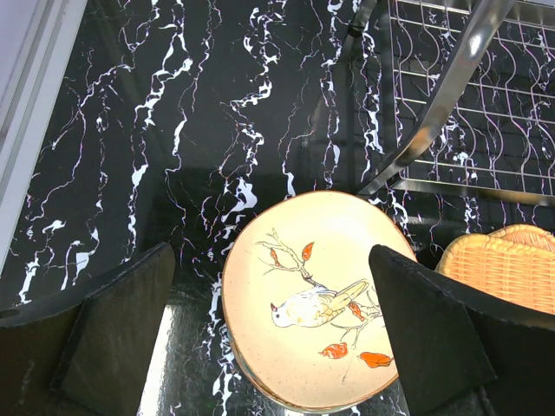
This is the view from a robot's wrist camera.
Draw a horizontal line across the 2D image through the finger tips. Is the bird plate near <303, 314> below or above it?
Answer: below
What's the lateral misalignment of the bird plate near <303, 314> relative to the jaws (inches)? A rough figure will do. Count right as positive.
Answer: 1
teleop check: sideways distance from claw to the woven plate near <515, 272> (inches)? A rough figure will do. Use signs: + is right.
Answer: 11
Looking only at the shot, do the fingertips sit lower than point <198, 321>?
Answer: no
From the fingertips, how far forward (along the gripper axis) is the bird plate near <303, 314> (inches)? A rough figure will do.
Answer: 2
